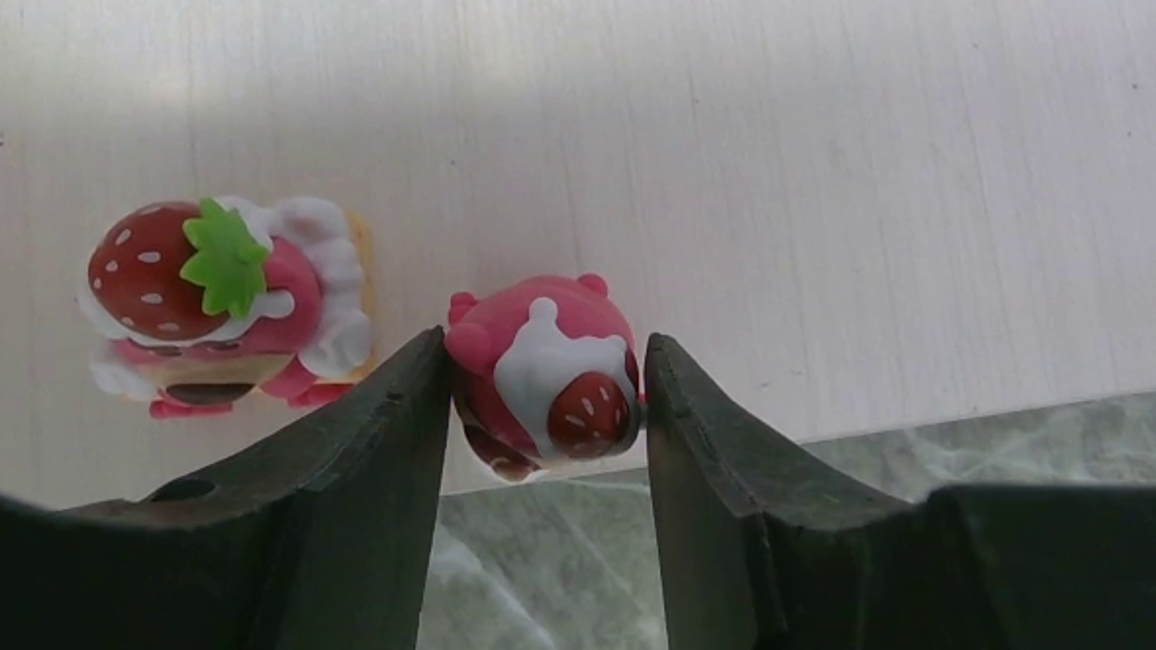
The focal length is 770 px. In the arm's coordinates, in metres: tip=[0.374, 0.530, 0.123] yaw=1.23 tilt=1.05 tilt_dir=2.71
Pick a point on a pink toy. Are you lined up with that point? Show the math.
Pink toy: at (543, 347)
Where the gripper would land if it went straight down: (545, 351)
Gap right in the picture: about -0.002 m
Gap up in the picture: about 0.000 m
Picture right, in the arm's axes = (cos(yaw), sin(yaw)) = (cos(1.23), sin(1.23)) = (0.334, 0.942)
Picture up, in the arm's axes = (-sin(yaw), cos(yaw)) = (-0.942, 0.334)
Move = gap right * picture right + gap up * picture up = -0.002 * (0.334, 0.942) + 0.000 * (-0.942, 0.334) = (-0.001, -0.002) m
Target = tip + move = (0.374, 0.530) + (-0.001, -0.002) = (0.373, 0.528) m
Length of the move = sqrt((-0.001)^2 + (-0.002)^2) = 0.002 m
Lined up (within 0.02 m)? 0.002 < 0.02, so yes
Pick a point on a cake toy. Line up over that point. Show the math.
Cake toy: at (216, 300)
Where the gripper would land if it went straight down: (545, 351)
Gap right in the picture: about -0.052 m
Gap up in the picture: about 0.006 m
Picture right, in the arm's axes = (cos(yaw), sin(yaw)) = (cos(1.23), sin(1.23)) = (0.334, 0.942)
Picture up, in the arm's axes = (-sin(yaw), cos(yaw)) = (-0.942, 0.334)
Move = gap right * picture right + gap up * picture up = -0.052 * (0.334, 0.942) + 0.006 * (-0.942, 0.334) = (-0.023, -0.047) m
Target = tip + move = (0.374, 0.530) + (-0.023, -0.047) = (0.351, 0.483) m
Length of the move = sqrt((-0.023)^2 + (-0.047)^2) = 0.052 m
Already lined up (within 0.02 m)? 0.052 >= 0.02, so no
